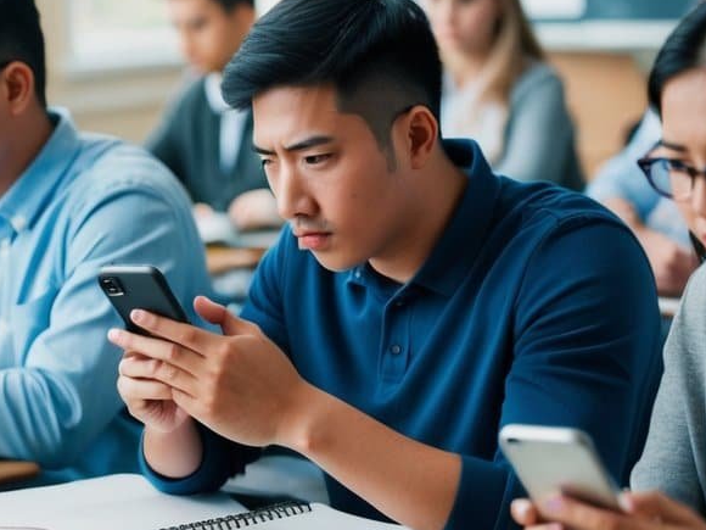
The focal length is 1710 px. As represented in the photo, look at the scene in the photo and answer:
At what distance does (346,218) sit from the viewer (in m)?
1.92

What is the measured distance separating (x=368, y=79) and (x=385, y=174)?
4.3 inches

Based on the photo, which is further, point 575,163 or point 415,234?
point 575,163

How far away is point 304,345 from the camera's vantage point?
214 centimetres

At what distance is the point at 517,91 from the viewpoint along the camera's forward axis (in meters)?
4.51

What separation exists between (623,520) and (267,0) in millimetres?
5299

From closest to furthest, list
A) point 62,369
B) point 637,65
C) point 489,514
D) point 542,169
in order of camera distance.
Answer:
1. point 489,514
2. point 62,369
3. point 542,169
4. point 637,65

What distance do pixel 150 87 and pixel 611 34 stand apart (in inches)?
62.6

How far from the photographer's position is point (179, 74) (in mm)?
6035

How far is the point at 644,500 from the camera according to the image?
139 centimetres

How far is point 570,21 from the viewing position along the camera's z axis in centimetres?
570

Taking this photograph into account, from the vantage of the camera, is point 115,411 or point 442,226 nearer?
point 442,226

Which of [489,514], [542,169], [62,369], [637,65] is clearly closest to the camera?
[489,514]

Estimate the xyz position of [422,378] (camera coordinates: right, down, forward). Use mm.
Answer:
(82, 132, 2008)

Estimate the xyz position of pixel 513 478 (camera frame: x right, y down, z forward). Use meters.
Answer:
(0.17, 0.23, 1.83)

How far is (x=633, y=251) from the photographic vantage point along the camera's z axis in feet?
6.42

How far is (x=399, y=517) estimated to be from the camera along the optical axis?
1809mm

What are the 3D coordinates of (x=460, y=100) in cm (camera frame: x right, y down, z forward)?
(29, -45, 463)

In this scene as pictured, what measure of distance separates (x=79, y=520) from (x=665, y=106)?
0.80 m

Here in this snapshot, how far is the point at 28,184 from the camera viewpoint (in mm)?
2611

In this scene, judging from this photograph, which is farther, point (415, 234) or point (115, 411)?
point (115, 411)

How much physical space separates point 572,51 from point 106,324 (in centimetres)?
359

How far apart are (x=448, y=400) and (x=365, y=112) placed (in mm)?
345
